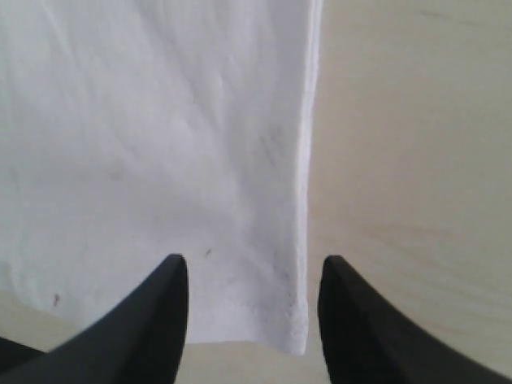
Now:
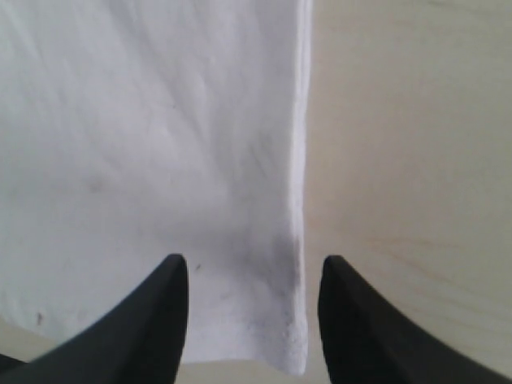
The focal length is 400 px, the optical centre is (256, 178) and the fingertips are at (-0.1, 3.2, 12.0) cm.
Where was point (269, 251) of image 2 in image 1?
[275, 237]
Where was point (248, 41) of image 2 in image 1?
[263, 42]
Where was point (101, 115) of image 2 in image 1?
[125, 107]
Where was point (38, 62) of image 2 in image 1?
[70, 56]
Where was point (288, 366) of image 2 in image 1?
[290, 346]
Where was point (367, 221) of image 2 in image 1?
[366, 209]
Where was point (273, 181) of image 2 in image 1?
[281, 169]
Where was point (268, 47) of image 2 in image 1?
[281, 48]
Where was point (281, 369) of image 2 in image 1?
[283, 350]
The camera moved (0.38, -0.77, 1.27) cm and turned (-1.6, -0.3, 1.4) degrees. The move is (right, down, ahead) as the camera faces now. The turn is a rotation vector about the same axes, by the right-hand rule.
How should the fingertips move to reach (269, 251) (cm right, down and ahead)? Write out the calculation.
In image 1: (275, 237)
Lens distortion: small
Without the rotation = (275, 237) rotated by (1.6, 0.3, -1.4) degrees = (278, 225)
Disparity in y = 225 - 251 = -26 px
Pixels from centre = 225 - 178 = 47 px
Depth = (focal length · move down - pixels from centre · move ahead) / disparity = (400 · (-0.77) - 47 · 1.27) / (-26) = (-308 - 59.69) / (-26) = -367.69 / (-26) = 14.1 cm
Right of the camera = (x - centre x) · depth / focal length = (269 - 256) · 14.1 / 400 = 0.5 cm
Down from the camera = (y - centre y) · depth / focal length = (251 - 178) · 14.1 / 400 = 2.6 cm
From the fingertips = (right, down, depth) - fingertips = (0.5, 2.6, 14.1) - (-0.1, 3.2, 12.0) = (0.6, -0.6, 2.1) cm
Between the fingers? no
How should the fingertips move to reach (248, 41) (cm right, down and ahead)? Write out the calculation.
In image 1: (263, 42)
Lens distortion: small
Without the rotation = (263, 42) rotated by (1.6, 0.3, -1.4) degrees = (262, 29)
Disparity in x = 262 - 248 = 14 px
Pixels from centre = 262 - 256 = 6 px
Depth = (focal length · move right - pixels from centre · move ahead) / disparity = (400 · 0.38 - 6 · 1.27) / 14 = (152 - 7.62) / 14 = 144.38 / 14 = 10.3 cm
Right of the camera = (x - centre x) · depth / focal length = (248 - 256) · 10.3 / 400 = -0.2 cm
Down from the camera = (y - centre y) · depth / focal length = (41 - 178) · 10.3 / 400 = -3.5 cm
From the fingertips = (right, down, depth) - fingertips = (-0.2, -3.5, 10.3) - (-0.1, 3.2, 12.0) = (-0.1, -6.7, -1.7) cm
Between the fingers? no
